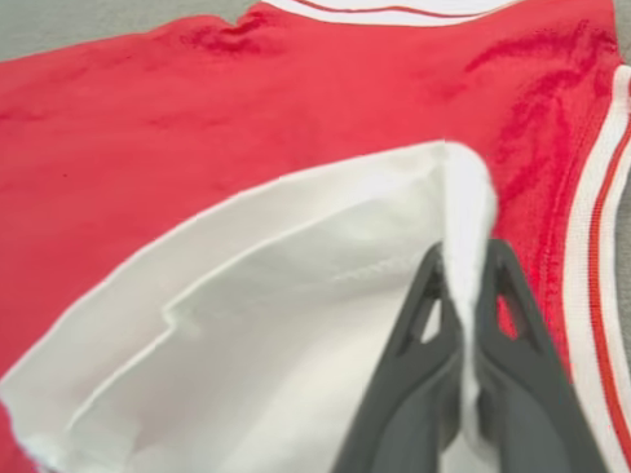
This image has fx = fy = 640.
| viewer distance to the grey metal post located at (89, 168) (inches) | grey metal post not found |
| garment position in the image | (7, 181) |
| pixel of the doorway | no doorway visible |
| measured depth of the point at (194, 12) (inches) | 14.5 |
